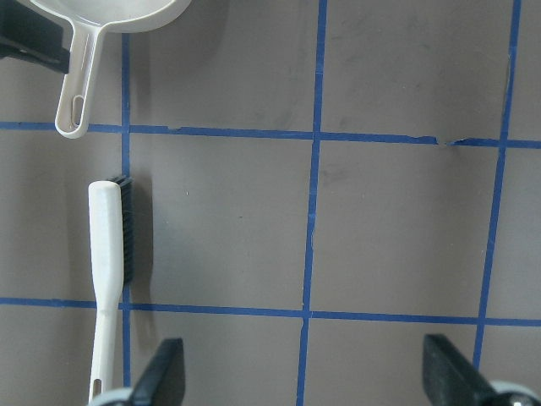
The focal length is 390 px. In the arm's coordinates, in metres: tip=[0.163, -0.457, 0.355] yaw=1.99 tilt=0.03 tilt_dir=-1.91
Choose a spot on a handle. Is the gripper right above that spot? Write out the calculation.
Handle: at (87, 41)
Spot straight below the gripper: (288, 227)
Error right in the picture: about -0.213 m
Error up in the picture: about 0.215 m
Picture right, in the arm's axes = (cos(yaw), sin(yaw)) = (cos(1.99), sin(1.99)) = (-0.407, 0.913)
Picture up, in the arm's axes = (-sin(yaw), cos(yaw)) = (-0.913, -0.407)
Move = error right * picture right + error up * picture up = -0.213 * (-0.407, 0.913) + 0.215 * (-0.913, -0.407) = (-0.110, -0.282) m
Goal = tip + move = (0.163, -0.457) + (-0.110, -0.282) = (0.053, -0.739) m
Distance to move = sqrt((-0.110)^2 + (-0.282)^2) = 0.303 m
Lined up (within 0.02 m)? 0.303 >= 0.02, so no
